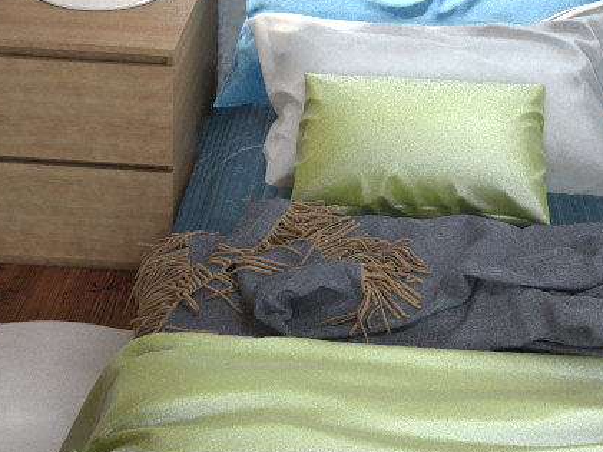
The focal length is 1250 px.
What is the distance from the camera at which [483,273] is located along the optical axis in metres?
1.89

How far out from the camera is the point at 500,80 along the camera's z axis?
94.8 inches

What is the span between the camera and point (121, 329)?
8.09 ft

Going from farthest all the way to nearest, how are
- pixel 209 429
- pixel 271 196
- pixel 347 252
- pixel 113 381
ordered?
pixel 271 196 > pixel 347 252 > pixel 113 381 > pixel 209 429

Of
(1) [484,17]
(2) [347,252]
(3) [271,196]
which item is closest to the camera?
(2) [347,252]

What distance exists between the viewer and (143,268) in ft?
7.12

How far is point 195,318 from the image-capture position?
2008mm

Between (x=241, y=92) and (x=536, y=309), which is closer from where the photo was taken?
(x=536, y=309)

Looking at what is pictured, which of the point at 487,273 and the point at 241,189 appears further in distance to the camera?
the point at 241,189

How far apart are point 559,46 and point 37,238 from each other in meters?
1.13

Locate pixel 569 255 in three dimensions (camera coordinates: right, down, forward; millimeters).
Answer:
(410, 45, 1912)

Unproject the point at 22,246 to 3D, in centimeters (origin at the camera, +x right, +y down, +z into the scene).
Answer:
(-57, 4, 265)

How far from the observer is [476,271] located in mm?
1888

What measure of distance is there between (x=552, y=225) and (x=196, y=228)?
0.65 m

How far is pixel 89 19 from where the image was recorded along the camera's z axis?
99.5 inches

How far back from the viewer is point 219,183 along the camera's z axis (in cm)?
245

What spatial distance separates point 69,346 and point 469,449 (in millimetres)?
1020

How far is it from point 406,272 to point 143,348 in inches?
16.8

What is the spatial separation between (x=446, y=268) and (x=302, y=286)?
0.23 m

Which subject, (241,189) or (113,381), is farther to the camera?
(241,189)

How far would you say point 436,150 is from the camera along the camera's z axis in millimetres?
2235

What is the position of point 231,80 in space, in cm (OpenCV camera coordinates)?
(-15, -31, 269)

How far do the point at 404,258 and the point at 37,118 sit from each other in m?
0.88
